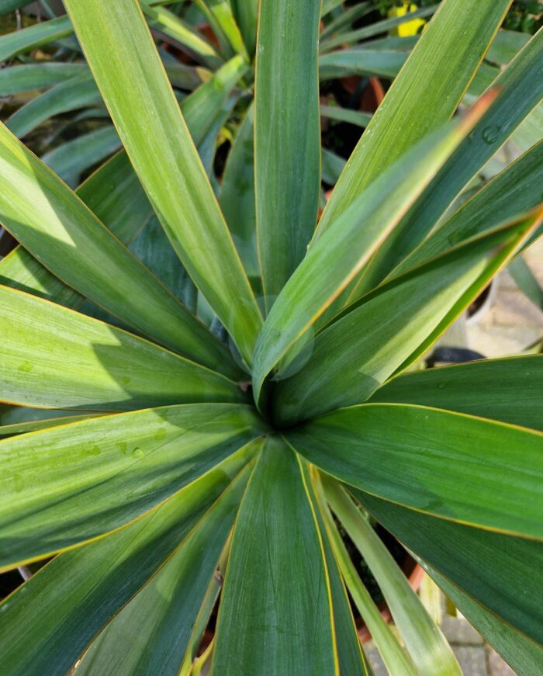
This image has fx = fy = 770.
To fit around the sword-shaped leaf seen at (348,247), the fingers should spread 4.6 cm.
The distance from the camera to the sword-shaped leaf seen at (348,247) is 67.9 cm.
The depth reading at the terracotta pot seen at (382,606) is 122.6 cm.
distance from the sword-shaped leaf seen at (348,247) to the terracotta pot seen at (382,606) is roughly 75.3 cm
